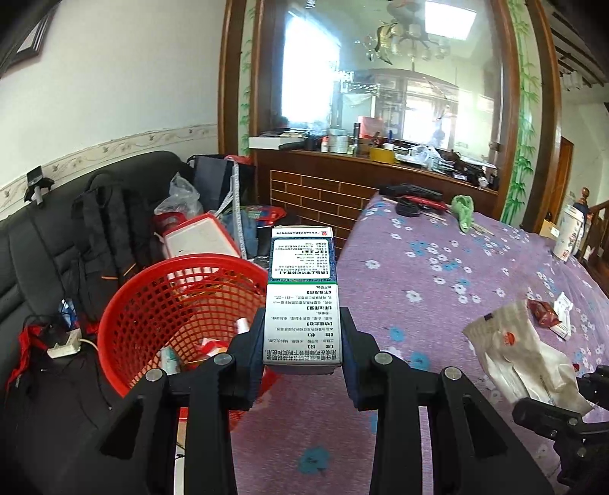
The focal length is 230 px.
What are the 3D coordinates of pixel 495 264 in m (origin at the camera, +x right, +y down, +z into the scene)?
(0.406, 0.024, 0.371)

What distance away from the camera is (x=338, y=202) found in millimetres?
1011

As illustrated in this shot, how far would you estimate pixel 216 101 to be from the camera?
1286mm

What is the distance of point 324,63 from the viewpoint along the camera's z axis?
93.5 cm

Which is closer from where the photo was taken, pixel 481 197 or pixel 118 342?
pixel 118 342

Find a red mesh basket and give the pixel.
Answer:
(179, 305)

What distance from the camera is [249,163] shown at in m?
1.139

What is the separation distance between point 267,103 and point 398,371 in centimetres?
135.2

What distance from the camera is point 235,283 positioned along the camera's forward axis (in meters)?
0.287

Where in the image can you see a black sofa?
(42,236)

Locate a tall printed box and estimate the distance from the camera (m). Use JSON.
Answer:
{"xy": [303, 297], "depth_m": 0.107}

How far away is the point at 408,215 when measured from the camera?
0.556 metres

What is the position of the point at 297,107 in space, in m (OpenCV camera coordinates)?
(-0.029, -0.816, 1.125)

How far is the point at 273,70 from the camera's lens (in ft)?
3.298

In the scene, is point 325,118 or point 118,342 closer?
point 118,342

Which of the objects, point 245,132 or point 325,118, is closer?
point 325,118

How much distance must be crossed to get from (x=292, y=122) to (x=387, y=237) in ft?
3.456

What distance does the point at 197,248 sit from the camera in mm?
737

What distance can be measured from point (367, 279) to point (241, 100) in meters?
1.366

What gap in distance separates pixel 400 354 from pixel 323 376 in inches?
3.36
